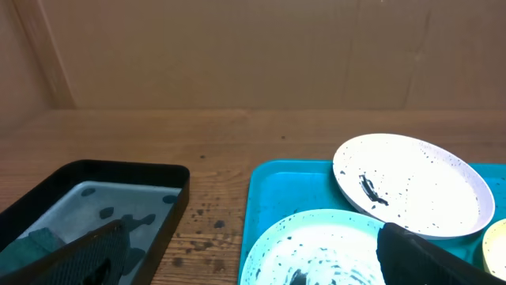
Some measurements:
How far ahead along the tool axis is the white plate located at column 415, row 186 from the TCP? Roughly 8.3 inches.
To get my fingers lined up with the white plate located at column 415, row 186, which way and how far do I move sideways? 8.5 inches to the right.
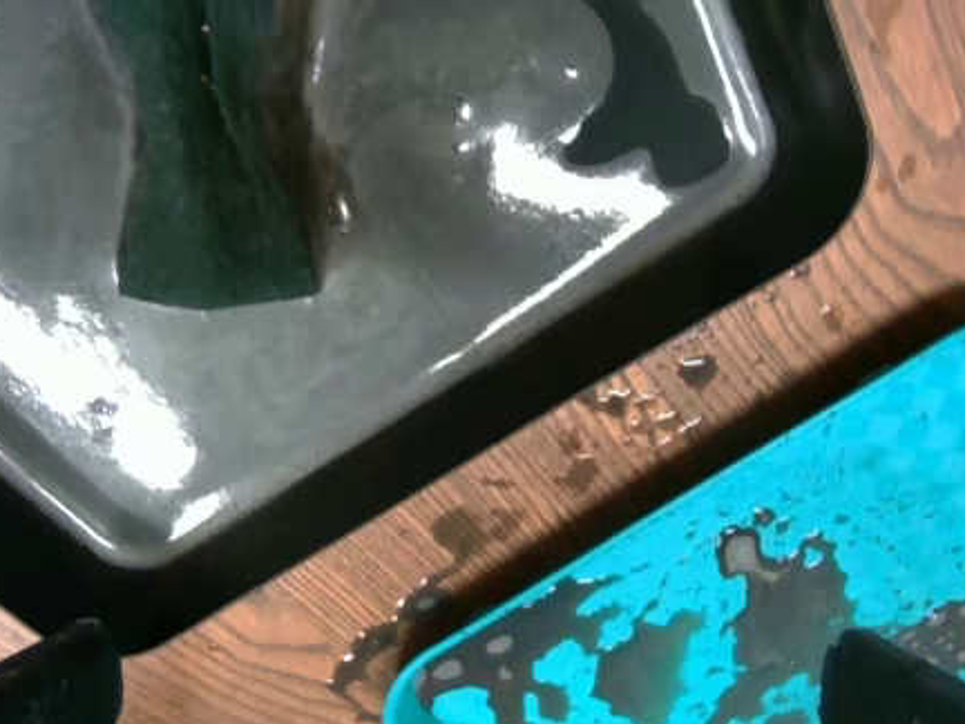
How far ahead along the tool axis is the green sponge located at column 213, row 191 from the TCP? Roughly 4.1 inches.
To get my fingers lined up with the green sponge located at column 213, row 191, which way and how far do I move sideways? 2.4 inches to the left.
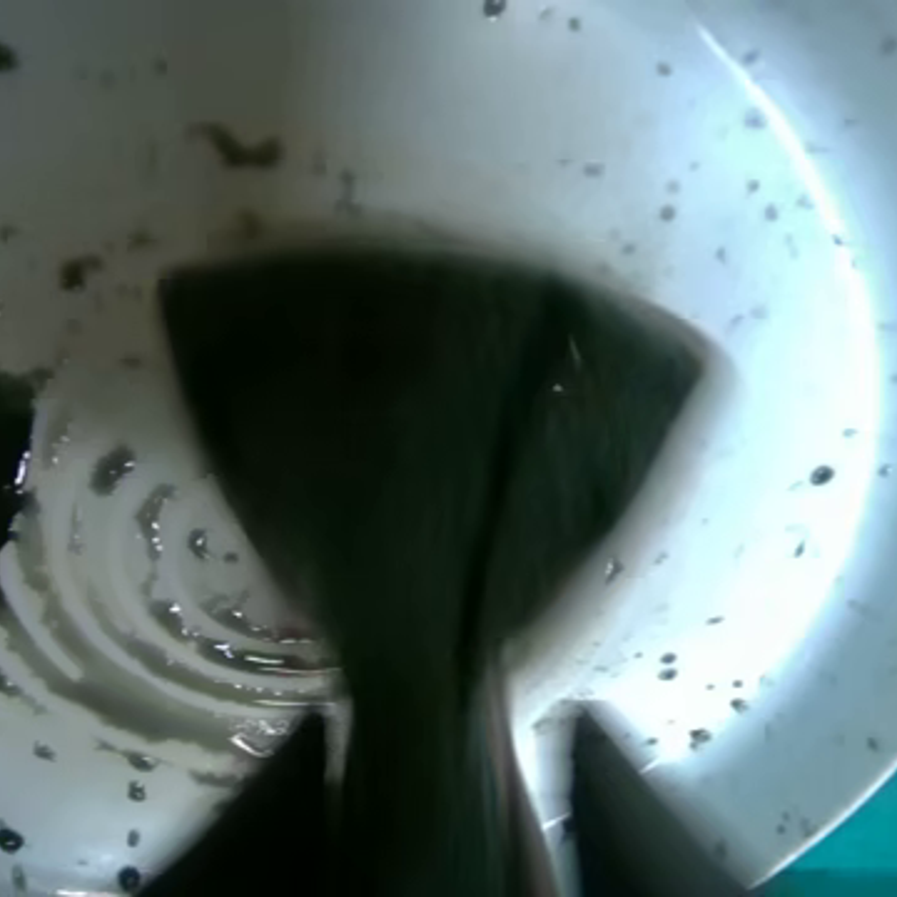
How far ahead along the tool axis is the dark sponge located at column 422, row 449 from the TCP? Roughly 0.4 inches.
To get my fingers lined up with the light blue plate located at column 845, row 374, which way and how far do I move sideways? 2.1 inches to the right.
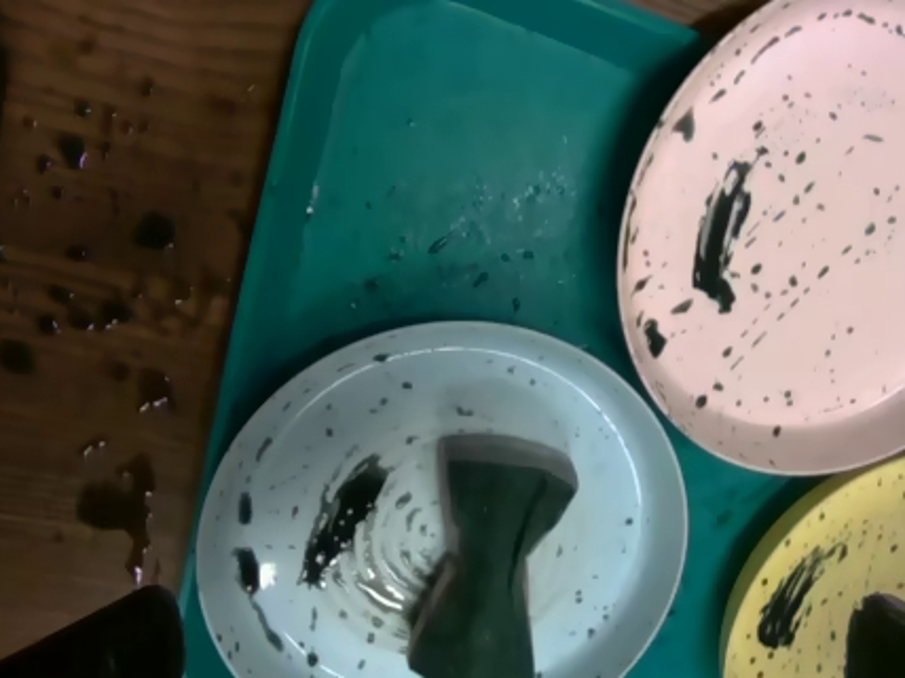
How far ahead along the tool axis is the blue plate located at column 303, row 486 from the TCP? Roughly 5.7 inches.
To get my fingers lined up with the blue plate located at column 303, row 486, which way and how far do I move sideways? 3.2 inches to the left.
